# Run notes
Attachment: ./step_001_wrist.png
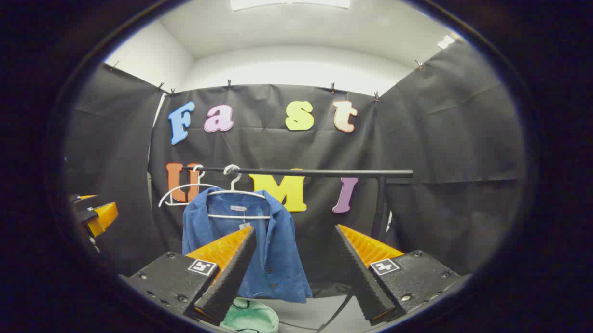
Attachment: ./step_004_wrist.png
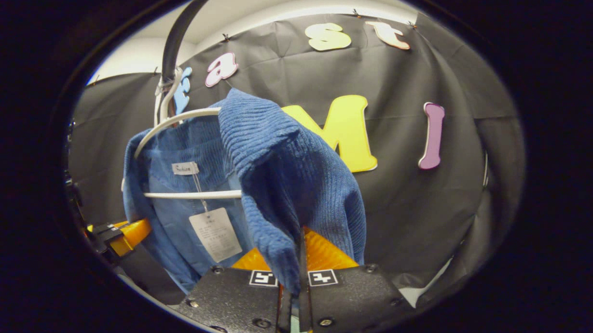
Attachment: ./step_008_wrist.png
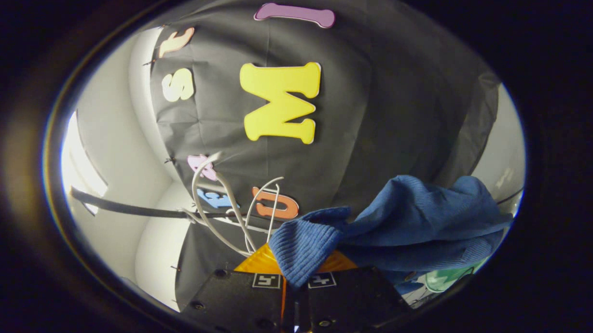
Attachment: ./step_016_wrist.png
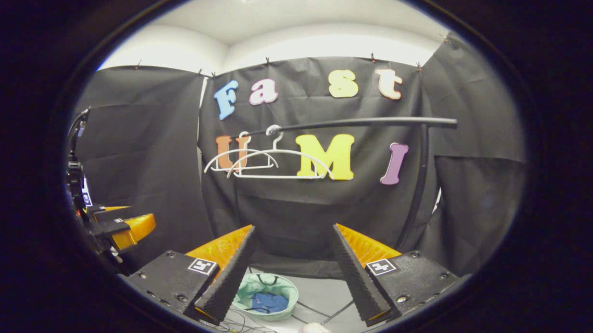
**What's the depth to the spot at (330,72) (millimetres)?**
858 mm

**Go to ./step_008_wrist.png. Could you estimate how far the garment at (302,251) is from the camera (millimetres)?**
87 mm

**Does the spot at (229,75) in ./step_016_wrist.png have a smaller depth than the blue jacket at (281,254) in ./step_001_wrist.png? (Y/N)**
N

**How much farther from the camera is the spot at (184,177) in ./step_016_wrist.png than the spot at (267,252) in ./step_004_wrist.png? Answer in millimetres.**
931 mm

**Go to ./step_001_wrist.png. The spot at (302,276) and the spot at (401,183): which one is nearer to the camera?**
The spot at (302,276)

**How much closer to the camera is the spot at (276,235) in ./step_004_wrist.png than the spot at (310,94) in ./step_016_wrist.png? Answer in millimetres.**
827 mm

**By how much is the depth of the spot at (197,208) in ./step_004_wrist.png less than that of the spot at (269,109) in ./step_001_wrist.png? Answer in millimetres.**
813 mm

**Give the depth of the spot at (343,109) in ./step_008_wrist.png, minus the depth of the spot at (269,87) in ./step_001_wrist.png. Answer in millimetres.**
-512 mm

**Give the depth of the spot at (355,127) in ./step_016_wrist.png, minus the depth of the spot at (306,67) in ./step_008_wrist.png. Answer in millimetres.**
455 mm

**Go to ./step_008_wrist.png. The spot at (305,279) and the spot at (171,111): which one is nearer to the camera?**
The spot at (305,279)

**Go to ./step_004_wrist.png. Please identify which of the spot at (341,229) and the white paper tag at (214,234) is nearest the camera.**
The spot at (341,229)

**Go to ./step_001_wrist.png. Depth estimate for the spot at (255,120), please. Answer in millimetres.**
952 mm

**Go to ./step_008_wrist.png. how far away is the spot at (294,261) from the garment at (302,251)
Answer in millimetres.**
10 mm

